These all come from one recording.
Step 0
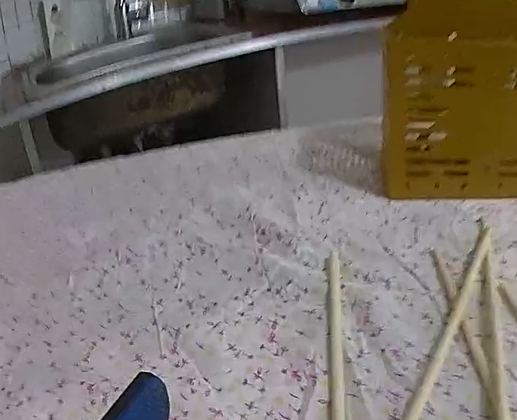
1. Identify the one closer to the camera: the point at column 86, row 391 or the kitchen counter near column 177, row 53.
The point at column 86, row 391, by the look of it.
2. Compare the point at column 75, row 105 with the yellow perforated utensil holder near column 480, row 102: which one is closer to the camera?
Going with the yellow perforated utensil holder near column 480, row 102.
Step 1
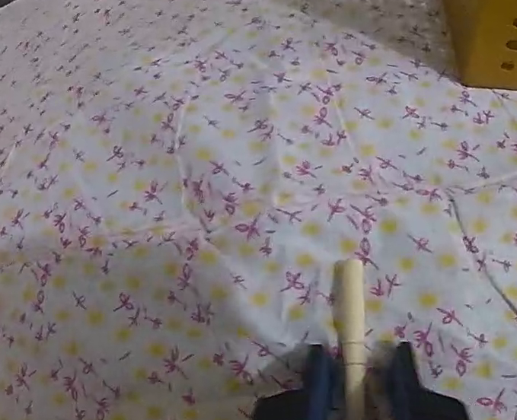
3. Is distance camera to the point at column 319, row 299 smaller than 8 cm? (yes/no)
No.
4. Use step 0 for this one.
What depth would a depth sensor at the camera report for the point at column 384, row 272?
Depth: 28.1 cm.
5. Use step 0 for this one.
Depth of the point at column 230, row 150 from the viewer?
Looks like 47.6 cm.
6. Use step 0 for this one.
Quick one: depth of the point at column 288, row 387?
Approximately 21.8 cm.
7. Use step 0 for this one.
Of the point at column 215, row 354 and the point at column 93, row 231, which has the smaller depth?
The closer one is the point at column 215, row 354.
